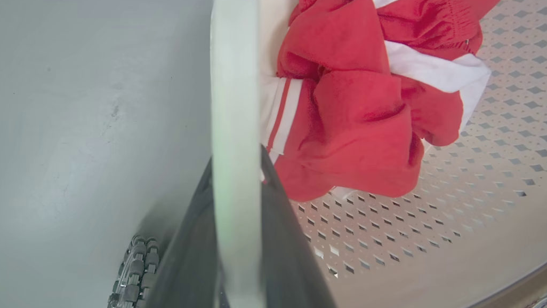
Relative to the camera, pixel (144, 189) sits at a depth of 467 mm.
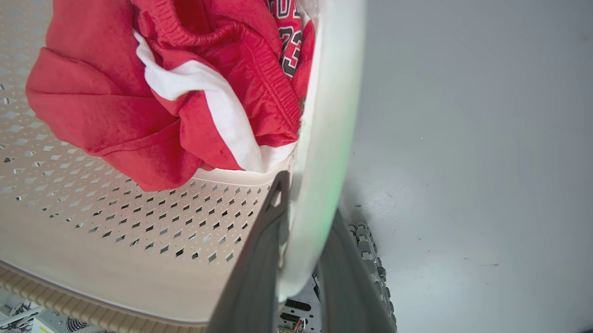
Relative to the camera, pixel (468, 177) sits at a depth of 386 mm.
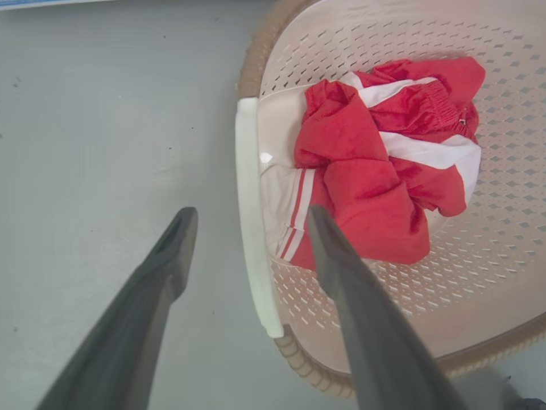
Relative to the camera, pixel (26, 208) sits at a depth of 265 mm.
